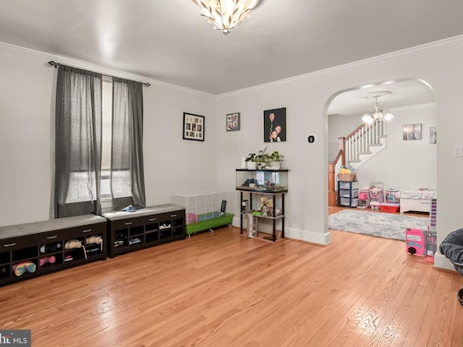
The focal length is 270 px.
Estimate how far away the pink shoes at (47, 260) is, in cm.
302.2
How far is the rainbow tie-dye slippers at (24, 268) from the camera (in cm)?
283.6
